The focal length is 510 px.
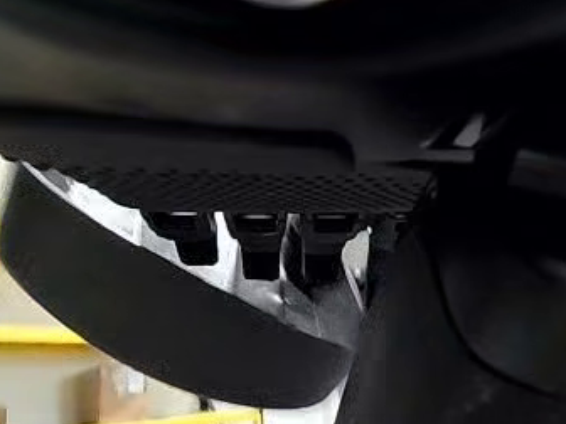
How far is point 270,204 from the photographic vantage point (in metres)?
0.086

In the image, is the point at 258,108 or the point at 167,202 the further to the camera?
the point at 167,202

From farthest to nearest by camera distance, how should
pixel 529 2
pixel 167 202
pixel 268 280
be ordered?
pixel 268 280 → pixel 167 202 → pixel 529 2

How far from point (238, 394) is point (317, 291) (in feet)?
0.147

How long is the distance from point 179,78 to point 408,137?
0.090 ft

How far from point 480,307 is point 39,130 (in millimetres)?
59

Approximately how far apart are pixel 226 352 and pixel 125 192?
0.093 metres

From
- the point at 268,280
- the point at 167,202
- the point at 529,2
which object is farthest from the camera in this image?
the point at 268,280

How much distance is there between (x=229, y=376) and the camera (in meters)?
0.163

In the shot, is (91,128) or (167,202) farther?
(167,202)

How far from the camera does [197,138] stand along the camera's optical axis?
6.5 centimetres

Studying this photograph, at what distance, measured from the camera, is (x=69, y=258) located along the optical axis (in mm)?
173

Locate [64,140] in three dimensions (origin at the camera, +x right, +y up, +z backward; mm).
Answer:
(-27, 8, -66)

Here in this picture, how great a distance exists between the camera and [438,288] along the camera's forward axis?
0.219 ft

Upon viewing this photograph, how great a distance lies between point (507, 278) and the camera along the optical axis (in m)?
0.061

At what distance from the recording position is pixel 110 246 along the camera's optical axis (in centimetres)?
16.6

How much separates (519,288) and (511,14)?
0.099 feet

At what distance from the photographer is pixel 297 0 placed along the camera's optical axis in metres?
0.054

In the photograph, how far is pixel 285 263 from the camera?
0.175 metres

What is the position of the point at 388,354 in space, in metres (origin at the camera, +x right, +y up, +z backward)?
(0.016, -0.021, -0.073)

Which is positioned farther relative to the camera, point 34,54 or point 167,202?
point 167,202

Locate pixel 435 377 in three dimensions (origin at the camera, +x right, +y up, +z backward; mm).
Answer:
(21, -23, -67)
